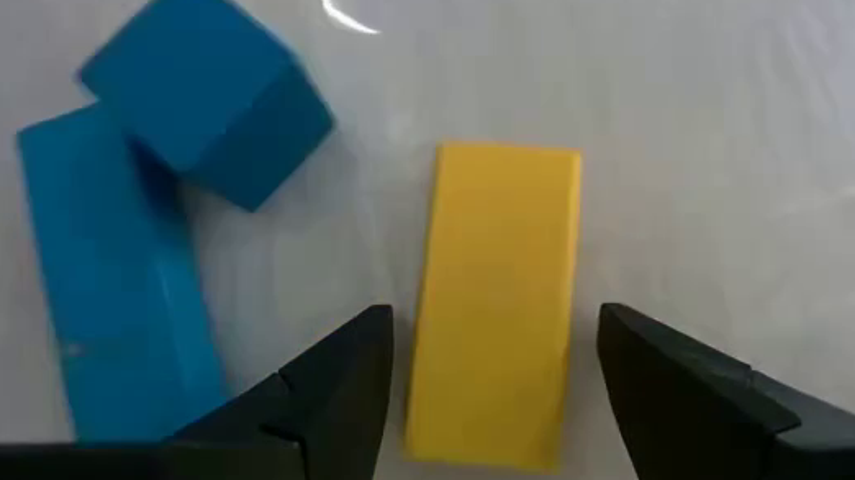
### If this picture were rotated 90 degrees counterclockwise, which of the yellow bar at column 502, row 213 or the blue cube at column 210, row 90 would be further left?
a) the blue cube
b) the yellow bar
a

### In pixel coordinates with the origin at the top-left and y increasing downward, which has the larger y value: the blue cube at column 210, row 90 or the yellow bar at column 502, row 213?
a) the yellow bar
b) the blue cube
a

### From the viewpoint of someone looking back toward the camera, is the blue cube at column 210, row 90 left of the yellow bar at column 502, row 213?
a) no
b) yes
a

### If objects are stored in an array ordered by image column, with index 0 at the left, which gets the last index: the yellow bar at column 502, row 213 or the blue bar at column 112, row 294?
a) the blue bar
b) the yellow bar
b

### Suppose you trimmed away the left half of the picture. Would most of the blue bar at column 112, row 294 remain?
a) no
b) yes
a

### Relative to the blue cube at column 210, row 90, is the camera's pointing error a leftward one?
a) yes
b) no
b

